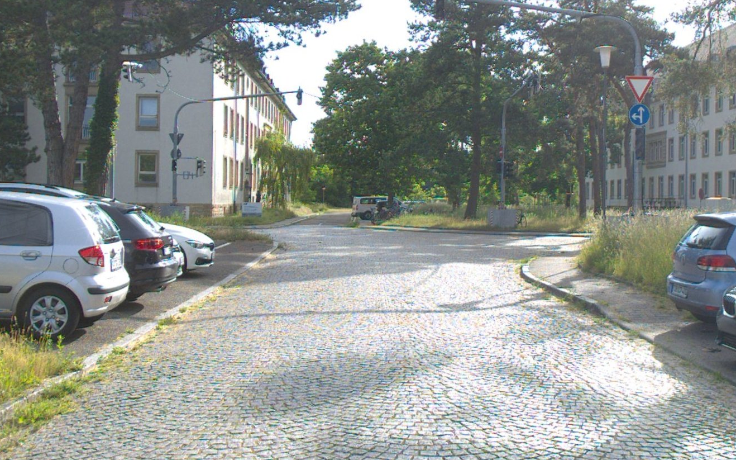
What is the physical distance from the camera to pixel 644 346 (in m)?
10.4

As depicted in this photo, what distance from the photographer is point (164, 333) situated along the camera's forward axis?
1132 cm

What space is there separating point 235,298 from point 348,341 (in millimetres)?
5358

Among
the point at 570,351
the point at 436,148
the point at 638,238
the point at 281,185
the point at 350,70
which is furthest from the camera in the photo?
the point at 281,185

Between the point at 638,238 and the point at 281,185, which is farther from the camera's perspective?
the point at 281,185

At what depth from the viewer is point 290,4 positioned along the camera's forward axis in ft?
92.8

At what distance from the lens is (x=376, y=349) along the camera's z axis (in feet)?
31.2

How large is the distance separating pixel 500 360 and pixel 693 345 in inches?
111

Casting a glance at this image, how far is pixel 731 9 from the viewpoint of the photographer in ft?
88.3

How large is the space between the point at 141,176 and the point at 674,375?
2094 inches

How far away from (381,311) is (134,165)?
4824cm

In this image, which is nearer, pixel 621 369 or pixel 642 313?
pixel 621 369

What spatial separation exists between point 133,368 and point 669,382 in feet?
16.8

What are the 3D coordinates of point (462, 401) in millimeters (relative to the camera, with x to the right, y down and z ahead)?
(739, 1272, 7060)

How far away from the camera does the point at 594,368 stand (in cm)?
869

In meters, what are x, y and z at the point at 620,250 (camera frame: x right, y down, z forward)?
(5.24, 0.40, 18.62)

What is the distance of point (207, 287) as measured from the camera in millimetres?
16918

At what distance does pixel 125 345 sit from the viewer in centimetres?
1019

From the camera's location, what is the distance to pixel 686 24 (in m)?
27.4

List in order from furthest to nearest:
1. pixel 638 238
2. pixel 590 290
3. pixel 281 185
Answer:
pixel 281 185 > pixel 638 238 > pixel 590 290

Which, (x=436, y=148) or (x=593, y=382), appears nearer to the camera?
(x=593, y=382)

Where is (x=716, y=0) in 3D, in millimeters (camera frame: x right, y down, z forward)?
(10919, -6827, 27647)

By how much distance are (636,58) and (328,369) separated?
40.4m
